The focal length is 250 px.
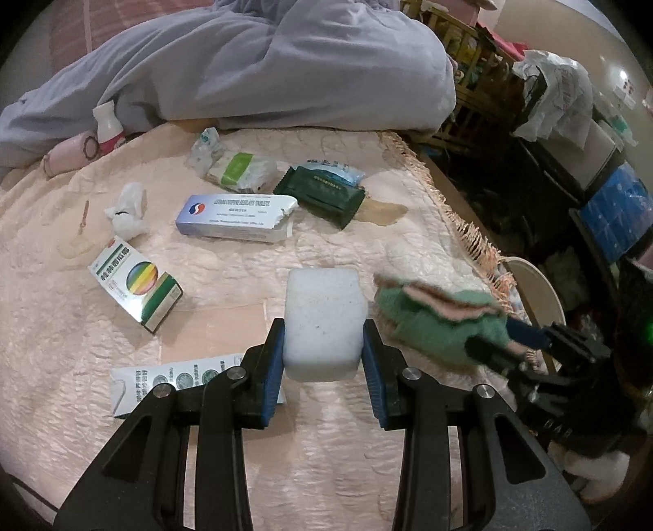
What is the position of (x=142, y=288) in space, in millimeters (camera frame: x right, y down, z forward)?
(-152, 18, 169)

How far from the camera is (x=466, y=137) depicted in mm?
992

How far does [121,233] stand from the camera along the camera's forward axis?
0.200 metres

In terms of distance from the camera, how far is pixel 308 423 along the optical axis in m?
0.153

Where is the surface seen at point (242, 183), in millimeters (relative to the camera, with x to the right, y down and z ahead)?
(-92, -94, 263)

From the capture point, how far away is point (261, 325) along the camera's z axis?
0.194 m

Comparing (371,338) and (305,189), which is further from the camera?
(305,189)

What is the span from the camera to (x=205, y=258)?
0.738ft

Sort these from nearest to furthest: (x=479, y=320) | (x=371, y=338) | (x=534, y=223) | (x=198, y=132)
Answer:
(x=371, y=338) < (x=479, y=320) < (x=198, y=132) < (x=534, y=223)

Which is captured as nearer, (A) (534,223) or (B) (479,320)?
(B) (479,320)

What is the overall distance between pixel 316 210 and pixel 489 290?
8.11 inches

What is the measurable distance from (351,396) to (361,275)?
10.9 centimetres

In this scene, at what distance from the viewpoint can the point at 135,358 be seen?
15.9 cm

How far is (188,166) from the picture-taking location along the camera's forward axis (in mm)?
289

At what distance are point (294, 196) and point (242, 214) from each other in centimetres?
5.8

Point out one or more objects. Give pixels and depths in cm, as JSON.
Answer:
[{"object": "pink bedspread", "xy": [245, 262], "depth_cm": 22.8}, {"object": "white foam block", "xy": [323, 327], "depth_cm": 11.2}]

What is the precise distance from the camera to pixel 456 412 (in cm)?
6.1

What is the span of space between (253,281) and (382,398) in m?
0.171
